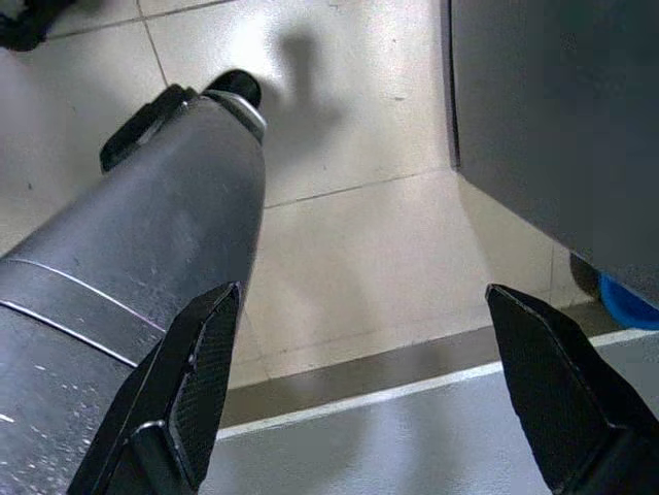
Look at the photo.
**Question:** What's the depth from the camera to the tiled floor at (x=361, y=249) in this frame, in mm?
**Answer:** 715 millimetres.

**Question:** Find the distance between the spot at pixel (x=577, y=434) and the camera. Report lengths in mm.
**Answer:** 75 millimetres.

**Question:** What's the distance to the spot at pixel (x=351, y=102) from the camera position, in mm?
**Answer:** 610 millimetres.

